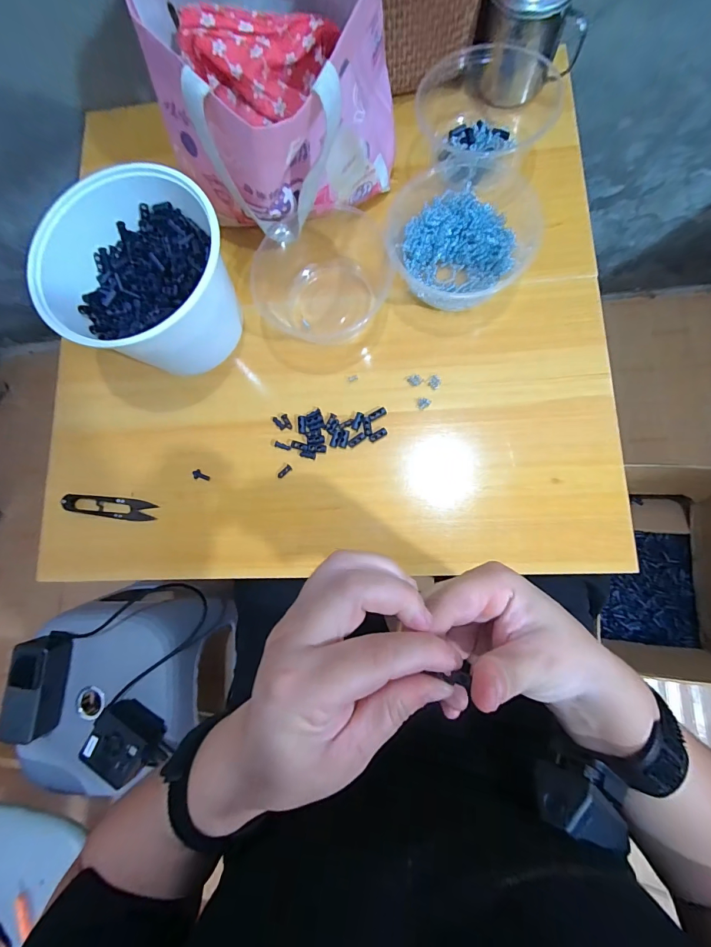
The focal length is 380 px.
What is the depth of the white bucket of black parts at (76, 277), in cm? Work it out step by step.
Edge pixels: (25, 278), (230, 278)
Real size ≈ 20.2 cm
Size in pixels = 230 - 25 = 205 px
Distance = focal length × real size / size in pixels = 380 × 20.2 / 205 = 37.4 cm
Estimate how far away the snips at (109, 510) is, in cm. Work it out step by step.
Edge pixels: (60, 502), (153, 514)
Real size ≈ 10.0 cm
Size in pixels = √((153 - 60)² + (514 - 502)²) = 94 px
Distance = focal length × real size / size in pixels = 380 × 10.0 / 94 = 40.4 cm
